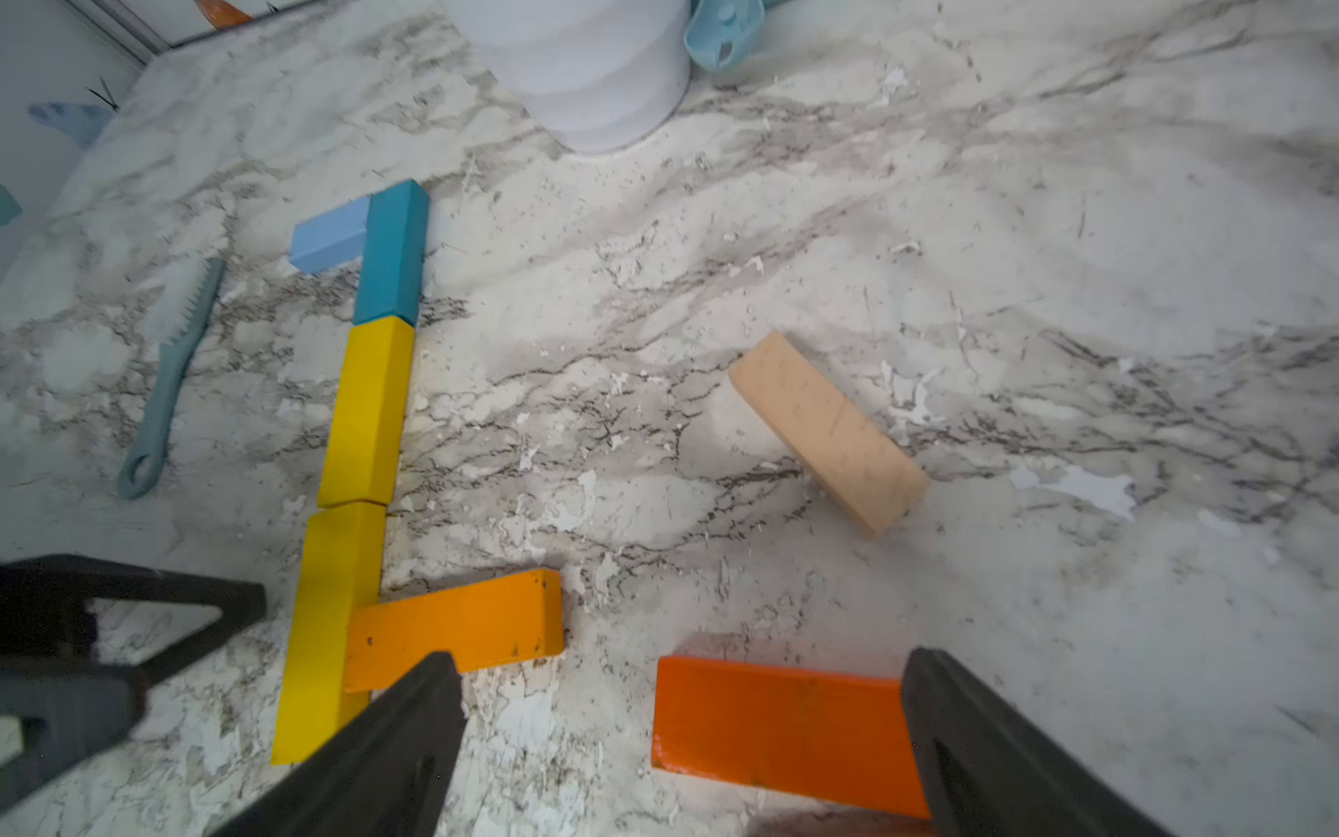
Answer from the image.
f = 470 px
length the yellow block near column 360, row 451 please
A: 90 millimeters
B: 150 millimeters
A: 90 millimeters
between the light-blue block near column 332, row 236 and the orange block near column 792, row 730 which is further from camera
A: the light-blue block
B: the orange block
A: the light-blue block
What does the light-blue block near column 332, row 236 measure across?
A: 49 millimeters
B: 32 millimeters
B: 32 millimeters
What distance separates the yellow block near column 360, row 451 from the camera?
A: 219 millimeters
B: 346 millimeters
A: 219 millimeters
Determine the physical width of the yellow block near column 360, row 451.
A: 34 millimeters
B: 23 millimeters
A: 34 millimeters
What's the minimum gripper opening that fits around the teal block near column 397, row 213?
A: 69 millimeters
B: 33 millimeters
B: 33 millimeters
